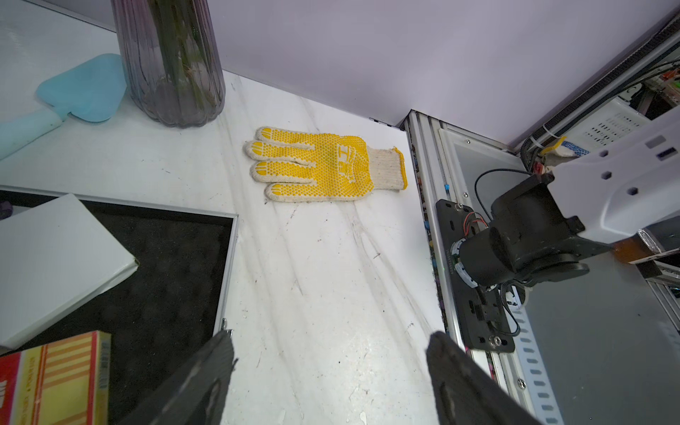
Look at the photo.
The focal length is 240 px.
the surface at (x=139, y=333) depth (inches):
7.0
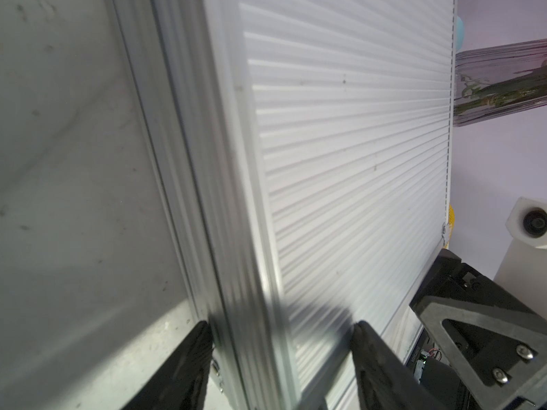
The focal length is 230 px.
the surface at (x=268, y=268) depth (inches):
2.5
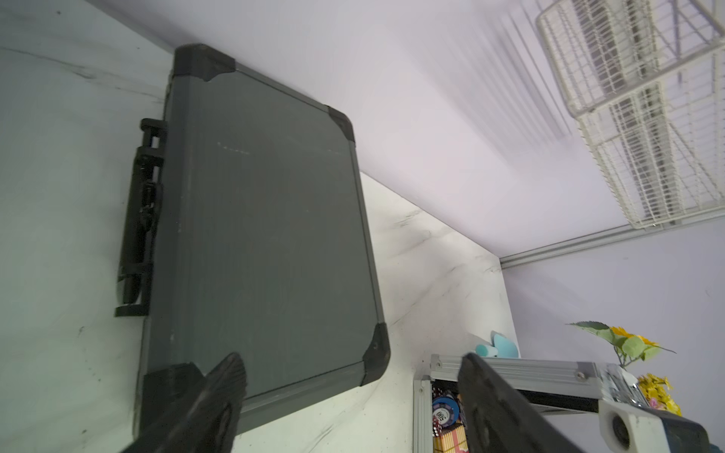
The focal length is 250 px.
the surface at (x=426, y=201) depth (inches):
24.2
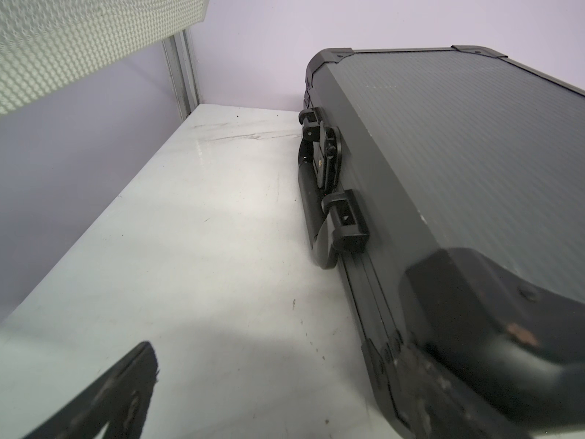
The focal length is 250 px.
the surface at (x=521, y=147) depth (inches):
5.4
